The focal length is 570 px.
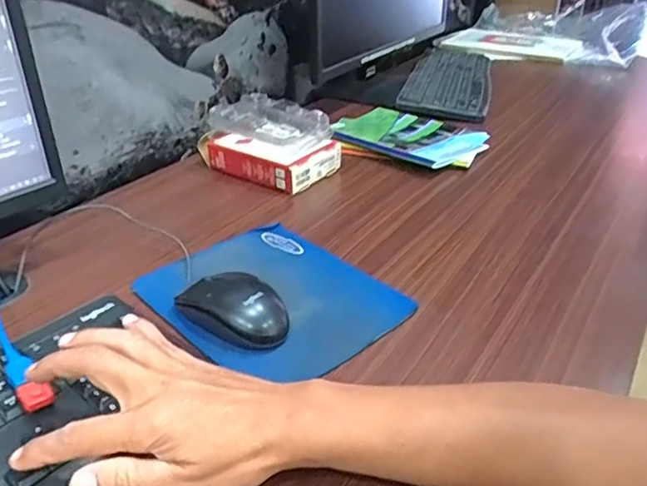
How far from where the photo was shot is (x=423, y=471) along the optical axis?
1.053 ft

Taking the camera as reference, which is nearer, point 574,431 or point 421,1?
point 574,431

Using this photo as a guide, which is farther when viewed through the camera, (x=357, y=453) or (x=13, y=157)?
(x=13, y=157)

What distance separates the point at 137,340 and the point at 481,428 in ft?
0.701

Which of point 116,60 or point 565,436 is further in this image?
point 116,60

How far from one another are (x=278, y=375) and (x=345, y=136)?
0.459 m

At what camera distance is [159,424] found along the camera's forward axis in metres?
0.316

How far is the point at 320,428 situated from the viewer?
12.74 inches

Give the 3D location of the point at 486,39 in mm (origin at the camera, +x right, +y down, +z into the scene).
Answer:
(450, -560, 1575)

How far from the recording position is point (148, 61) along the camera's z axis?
0.747m

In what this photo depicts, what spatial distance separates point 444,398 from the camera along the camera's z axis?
0.338 metres

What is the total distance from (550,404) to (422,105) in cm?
70.8

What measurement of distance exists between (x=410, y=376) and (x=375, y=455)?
14.2 cm

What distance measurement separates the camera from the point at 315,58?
2.867 feet

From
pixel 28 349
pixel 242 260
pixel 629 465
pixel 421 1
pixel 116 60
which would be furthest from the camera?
pixel 421 1

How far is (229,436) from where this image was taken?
12.38 inches

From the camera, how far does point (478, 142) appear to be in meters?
0.838

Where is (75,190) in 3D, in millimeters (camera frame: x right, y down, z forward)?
(-307, -64, 708)

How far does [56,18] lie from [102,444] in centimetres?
50.3

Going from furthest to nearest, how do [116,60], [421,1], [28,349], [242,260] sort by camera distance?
[421,1] → [116,60] → [242,260] → [28,349]

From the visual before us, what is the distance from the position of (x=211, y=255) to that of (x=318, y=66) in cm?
41.7

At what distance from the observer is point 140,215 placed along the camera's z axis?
2.504ft

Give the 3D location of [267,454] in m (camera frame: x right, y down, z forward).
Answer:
(-0.031, 0.118, 0.317)
